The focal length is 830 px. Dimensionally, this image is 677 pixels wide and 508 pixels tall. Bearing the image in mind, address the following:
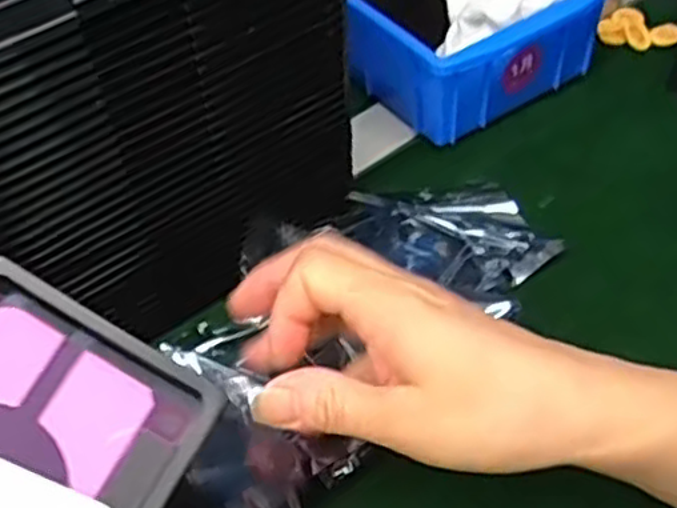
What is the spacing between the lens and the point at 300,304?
0.304 metres

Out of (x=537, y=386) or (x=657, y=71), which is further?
(x=657, y=71)

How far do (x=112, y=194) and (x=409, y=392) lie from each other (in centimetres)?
15.6

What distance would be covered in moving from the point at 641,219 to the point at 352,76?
7.92 inches

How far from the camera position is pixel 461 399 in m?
0.274

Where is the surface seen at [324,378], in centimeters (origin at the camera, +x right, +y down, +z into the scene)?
(-0.5, 4.4, 29.1)

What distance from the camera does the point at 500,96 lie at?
0.504 m

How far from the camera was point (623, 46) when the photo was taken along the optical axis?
1.905 feet

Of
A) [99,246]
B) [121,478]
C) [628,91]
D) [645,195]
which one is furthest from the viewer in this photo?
[628,91]

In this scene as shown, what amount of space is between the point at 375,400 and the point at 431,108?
252 mm

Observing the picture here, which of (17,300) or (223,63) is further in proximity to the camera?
(223,63)

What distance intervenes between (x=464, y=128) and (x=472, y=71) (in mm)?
37

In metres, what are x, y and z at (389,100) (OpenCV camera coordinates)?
(0.031, -0.093, 0.521)

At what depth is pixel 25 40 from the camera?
0.969ft

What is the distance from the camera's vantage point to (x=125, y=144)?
1.123ft

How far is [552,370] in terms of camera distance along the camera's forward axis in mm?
279

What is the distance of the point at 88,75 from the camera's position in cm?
31.5

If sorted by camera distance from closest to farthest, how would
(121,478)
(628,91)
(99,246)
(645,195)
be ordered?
(121,478), (99,246), (645,195), (628,91)

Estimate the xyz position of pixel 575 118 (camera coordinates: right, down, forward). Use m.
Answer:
(0.147, -0.083, 0.531)

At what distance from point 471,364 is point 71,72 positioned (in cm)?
17.9

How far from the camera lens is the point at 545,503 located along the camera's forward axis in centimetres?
33.6

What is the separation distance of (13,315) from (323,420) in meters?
0.110

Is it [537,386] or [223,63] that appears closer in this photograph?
[537,386]
